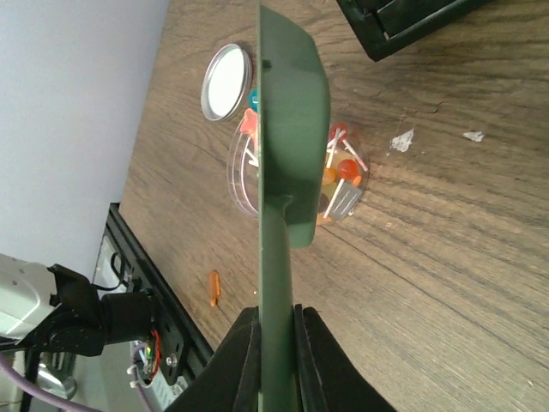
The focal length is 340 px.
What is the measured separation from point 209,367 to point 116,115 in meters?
0.652

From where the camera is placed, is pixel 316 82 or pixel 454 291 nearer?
pixel 316 82

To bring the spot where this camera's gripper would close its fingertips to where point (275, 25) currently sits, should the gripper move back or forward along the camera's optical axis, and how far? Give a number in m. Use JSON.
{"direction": "forward", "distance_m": 0.038}

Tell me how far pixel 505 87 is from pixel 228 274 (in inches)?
10.83

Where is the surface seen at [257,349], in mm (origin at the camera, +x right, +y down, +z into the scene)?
(-3, 30, 71)

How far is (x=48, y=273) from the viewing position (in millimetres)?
363

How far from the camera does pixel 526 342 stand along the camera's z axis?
0.521ft

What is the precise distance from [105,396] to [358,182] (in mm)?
614

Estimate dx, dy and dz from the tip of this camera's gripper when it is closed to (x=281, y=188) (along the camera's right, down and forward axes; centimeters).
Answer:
(0.2, -4.1, 2.6)

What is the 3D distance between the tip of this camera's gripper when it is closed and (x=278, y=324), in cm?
1.6

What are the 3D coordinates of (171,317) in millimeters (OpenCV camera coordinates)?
(-125, 136, 409)

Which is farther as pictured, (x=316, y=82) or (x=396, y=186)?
(x=396, y=186)

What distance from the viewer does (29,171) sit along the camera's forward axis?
57.3 cm

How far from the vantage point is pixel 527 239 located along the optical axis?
0.162 metres

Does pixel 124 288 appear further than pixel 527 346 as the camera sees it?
Yes

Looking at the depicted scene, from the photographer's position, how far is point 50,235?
63.7cm

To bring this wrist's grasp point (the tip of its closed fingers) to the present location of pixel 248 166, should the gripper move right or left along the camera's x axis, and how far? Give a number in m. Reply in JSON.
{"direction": "left", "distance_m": 0.020}

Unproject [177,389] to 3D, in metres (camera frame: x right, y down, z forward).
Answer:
(-0.113, 0.217, 0.394)

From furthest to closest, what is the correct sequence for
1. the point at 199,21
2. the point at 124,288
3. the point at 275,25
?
the point at 124,288
the point at 199,21
the point at 275,25

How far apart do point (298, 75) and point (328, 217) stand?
14.8 cm

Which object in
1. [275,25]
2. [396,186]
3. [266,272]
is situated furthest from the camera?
[396,186]

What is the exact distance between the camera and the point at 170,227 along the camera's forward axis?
46.0 cm

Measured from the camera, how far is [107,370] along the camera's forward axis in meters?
0.592

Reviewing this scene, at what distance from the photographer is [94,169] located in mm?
635

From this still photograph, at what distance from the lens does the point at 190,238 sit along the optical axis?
41.5 cm

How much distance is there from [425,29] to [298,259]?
181mm

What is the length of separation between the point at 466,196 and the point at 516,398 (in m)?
0.101
